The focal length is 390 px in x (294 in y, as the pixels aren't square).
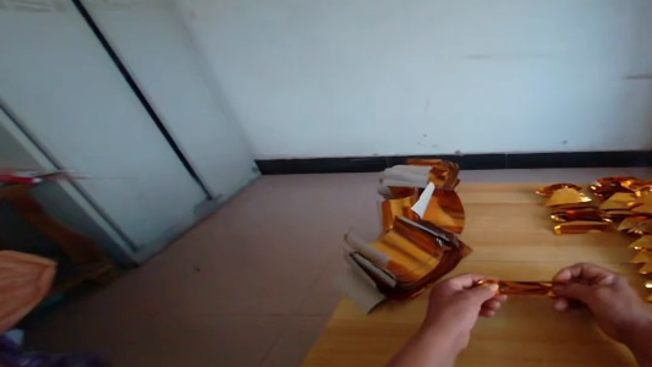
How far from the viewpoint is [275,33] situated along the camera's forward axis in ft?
5.911

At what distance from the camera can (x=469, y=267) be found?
540 millimetres

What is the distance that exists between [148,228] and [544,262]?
1636 millimetres

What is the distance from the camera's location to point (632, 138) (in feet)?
4.843

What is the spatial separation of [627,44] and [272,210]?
179.7cm

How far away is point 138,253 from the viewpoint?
183.8 cm

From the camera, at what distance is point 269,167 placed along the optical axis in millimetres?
2350

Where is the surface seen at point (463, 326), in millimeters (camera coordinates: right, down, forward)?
(134, 196, 378)

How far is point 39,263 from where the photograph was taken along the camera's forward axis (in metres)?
1.374

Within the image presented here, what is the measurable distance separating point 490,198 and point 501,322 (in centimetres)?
34.0

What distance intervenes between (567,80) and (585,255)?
1.329m

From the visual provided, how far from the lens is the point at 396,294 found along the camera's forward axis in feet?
1.702

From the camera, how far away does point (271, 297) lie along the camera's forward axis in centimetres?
137.6

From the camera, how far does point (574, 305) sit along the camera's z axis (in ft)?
1.277

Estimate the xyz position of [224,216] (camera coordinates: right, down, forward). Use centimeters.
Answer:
(-41.6, 20.2, 209.4)

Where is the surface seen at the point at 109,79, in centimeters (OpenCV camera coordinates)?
(-67.1, -47.4, 168.8)
